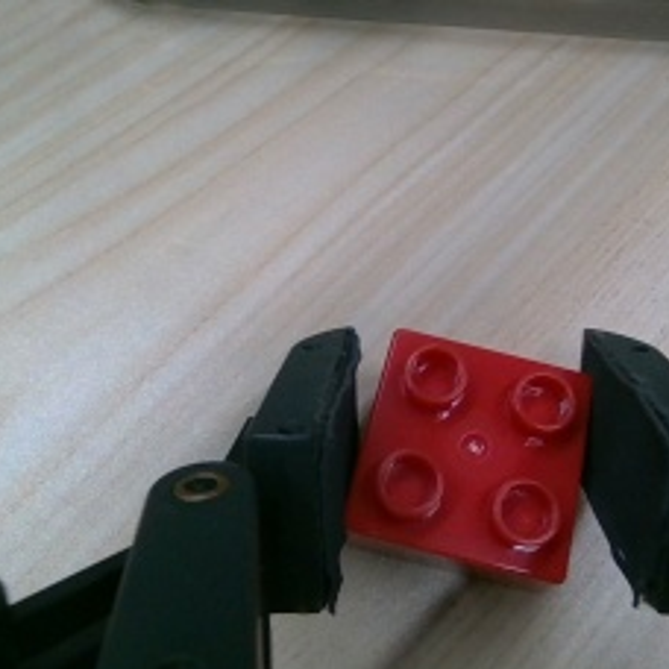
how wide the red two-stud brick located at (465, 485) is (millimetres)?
30 mm.
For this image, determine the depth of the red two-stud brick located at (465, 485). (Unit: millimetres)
86 mm.
